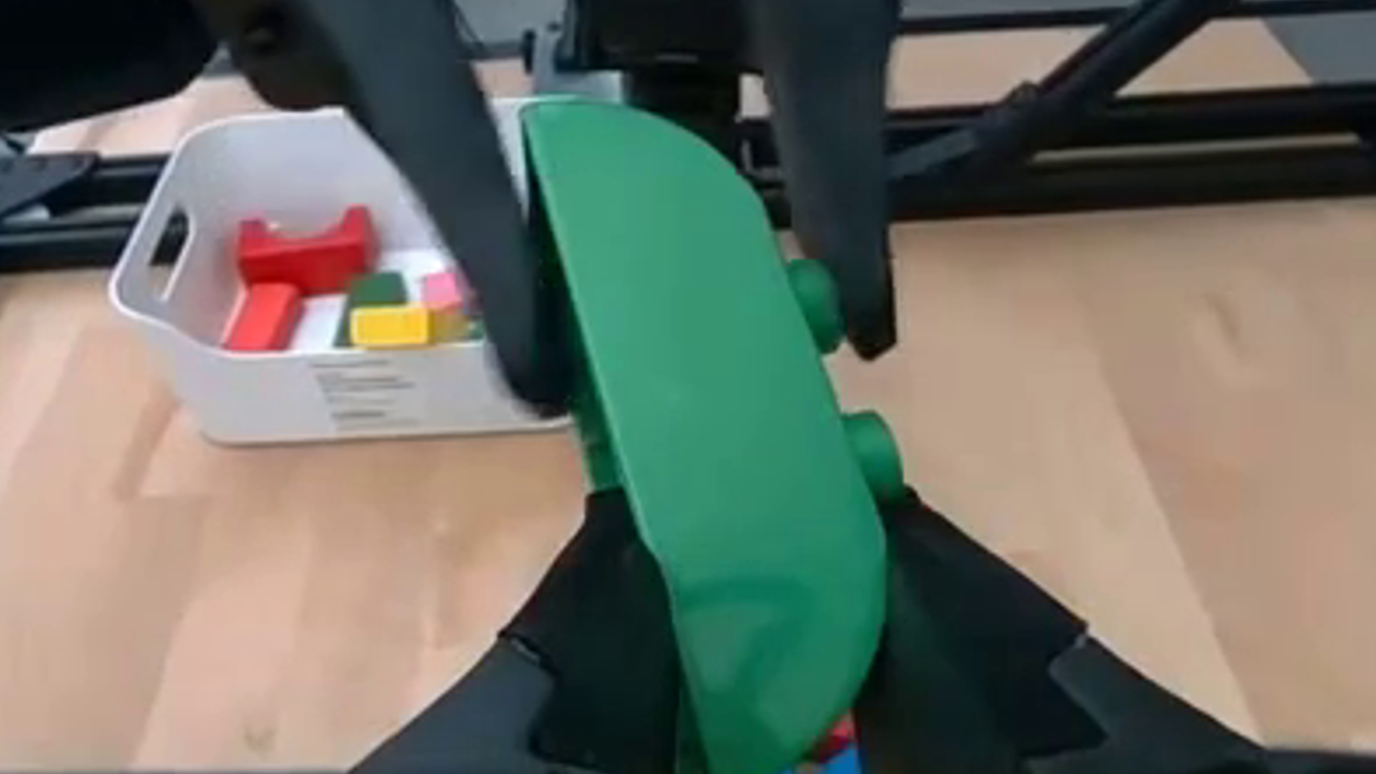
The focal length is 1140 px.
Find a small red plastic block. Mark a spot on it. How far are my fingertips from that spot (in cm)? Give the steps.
Where the fingertips would meet: pixel (737, 566), depth ≈ 11.0 cm
Small red plastic block: pixel (316, 264), depth ≈ 54.0 cm
Ahead = object depth - fingertip depth = 54.0 - 11.0 = 43.0 cm
Right of the fingertips ≈ -16.0 cm
Down from the fingertips ≈ -6.8 cm
Distance = √(ahead² + right² + down²) = √(43.0² + (-16.0)² + (-6.8)²) = 46.4 cm
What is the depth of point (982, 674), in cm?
6.9
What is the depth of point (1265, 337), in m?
0.499
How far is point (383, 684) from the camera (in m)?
0.404
